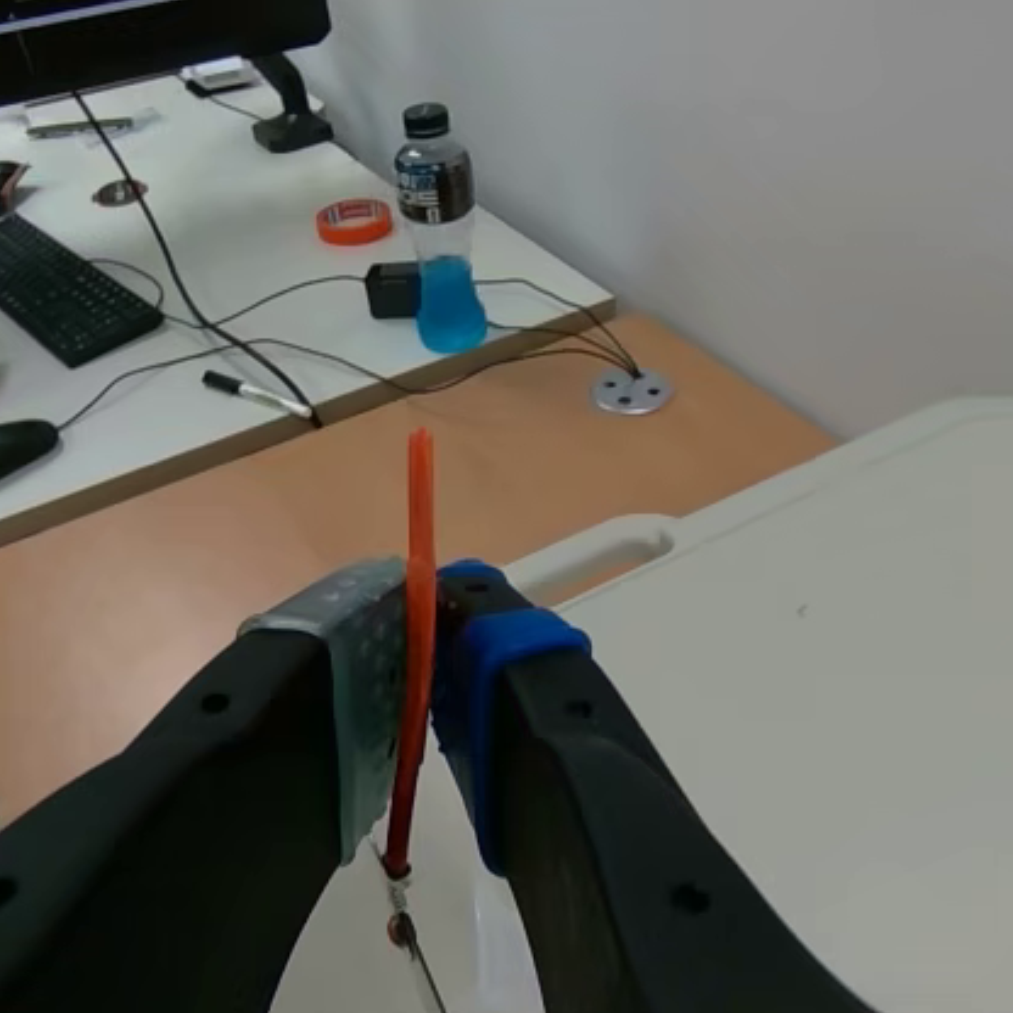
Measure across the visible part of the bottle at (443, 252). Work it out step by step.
Actual span: about 22.4 cm
Opposite edges: (427, 103), (454, 352)
Span in the image = sqrt((454 - 427)^2 + (352 - 103)^2) = 250 px
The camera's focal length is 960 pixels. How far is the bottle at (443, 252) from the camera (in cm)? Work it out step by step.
Depth = focal length * actual span / span in the image = 960 * 22.4 / 250 = 86.0 cm
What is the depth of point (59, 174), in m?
1.356
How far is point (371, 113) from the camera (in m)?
1.365
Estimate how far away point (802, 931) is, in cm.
29.3
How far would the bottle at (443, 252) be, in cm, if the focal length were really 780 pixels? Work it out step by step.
Depth = focal length * actual span / span in the image = 780 * 22.4 / 250 = 69.9 cm
